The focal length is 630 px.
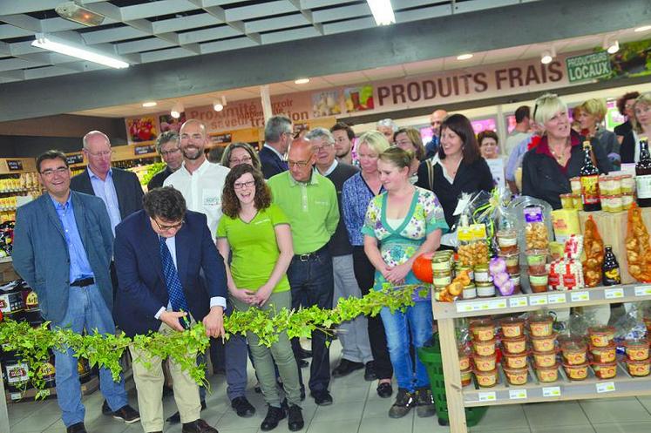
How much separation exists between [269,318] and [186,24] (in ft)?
13.5

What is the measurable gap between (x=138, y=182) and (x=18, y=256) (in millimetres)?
1108

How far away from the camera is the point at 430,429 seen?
12.2 feet

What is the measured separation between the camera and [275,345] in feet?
12.9

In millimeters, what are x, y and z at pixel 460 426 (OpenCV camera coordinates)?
(689, 1072, 3238)

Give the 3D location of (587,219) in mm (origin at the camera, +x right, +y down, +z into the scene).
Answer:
(1321, 13, 3195)

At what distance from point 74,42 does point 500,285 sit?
5.69 metres

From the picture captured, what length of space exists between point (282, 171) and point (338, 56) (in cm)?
365

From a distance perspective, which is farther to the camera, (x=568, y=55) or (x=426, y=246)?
(x=568, y=55)

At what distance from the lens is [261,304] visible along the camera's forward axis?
3996 mm

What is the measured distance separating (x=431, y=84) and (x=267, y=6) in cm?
653

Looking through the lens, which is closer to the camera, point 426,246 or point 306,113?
point 426,246

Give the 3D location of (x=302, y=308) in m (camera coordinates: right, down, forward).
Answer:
(-0.15, 0.62, 4.28)

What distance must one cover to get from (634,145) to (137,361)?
13.7 feet

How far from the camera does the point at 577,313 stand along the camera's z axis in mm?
3770

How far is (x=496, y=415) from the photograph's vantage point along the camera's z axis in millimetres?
3848

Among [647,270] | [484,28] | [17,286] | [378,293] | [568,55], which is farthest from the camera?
[568,55]

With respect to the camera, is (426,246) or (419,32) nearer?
(426,246)

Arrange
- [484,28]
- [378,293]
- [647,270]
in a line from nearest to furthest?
[647,270] < [378,293] < [484,28]

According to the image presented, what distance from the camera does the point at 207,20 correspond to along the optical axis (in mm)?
6832

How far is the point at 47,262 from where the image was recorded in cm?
433

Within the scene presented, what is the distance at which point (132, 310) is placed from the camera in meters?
3.73

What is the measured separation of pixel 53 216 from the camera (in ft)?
14.3
